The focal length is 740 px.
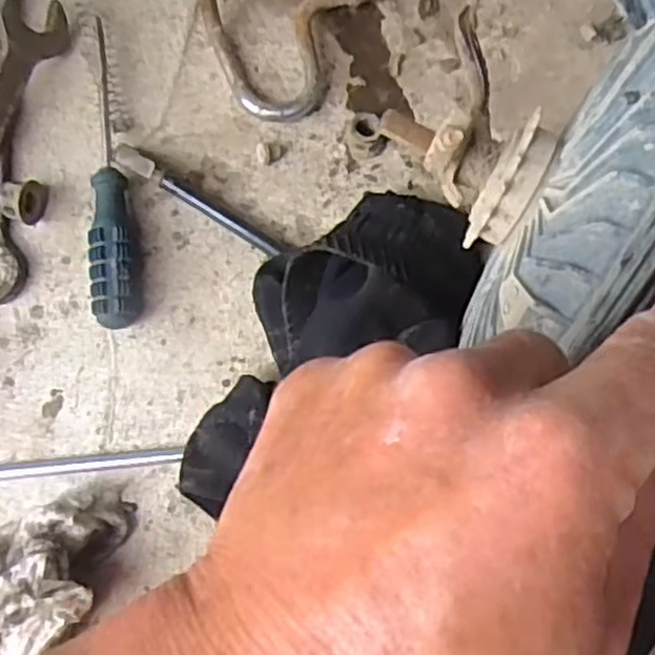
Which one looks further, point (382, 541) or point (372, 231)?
point (372, 231)

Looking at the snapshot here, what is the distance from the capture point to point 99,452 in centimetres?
45.4

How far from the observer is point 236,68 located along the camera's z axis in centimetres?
48.5

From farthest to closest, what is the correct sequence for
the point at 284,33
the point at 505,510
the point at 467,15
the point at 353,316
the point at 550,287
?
the point at 284,33 > the point at 353,316 > the point at 467,15 > the point at 550,287 > the point at 505,510

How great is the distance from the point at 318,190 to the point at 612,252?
26.7cm

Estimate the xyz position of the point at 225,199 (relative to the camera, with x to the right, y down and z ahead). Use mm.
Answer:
(-65, -82, 477)

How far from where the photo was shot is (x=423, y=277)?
0.40 meters

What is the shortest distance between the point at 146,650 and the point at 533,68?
0.47 m

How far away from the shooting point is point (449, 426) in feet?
0.46

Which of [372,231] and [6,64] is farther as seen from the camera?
[6,64]

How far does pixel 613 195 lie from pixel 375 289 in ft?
0.52

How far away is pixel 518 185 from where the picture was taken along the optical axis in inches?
12.44

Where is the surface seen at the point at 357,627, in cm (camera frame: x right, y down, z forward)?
(0.6, 5.4, 13.1)

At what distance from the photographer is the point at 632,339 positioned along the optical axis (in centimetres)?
15.5

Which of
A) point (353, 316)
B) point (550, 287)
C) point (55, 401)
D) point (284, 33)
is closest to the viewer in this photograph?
point (550, 287)

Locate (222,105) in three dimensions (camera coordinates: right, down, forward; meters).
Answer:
(-0.069, -0.145, 0.491)

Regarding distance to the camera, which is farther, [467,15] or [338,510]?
[467,15]

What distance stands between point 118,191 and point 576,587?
0.39 metres

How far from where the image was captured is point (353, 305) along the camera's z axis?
387 millimetres

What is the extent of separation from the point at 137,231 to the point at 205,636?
1.186 feet

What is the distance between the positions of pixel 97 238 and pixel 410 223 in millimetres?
186

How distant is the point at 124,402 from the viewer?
457 millimetres

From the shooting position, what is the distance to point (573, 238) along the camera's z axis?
10.18 inches
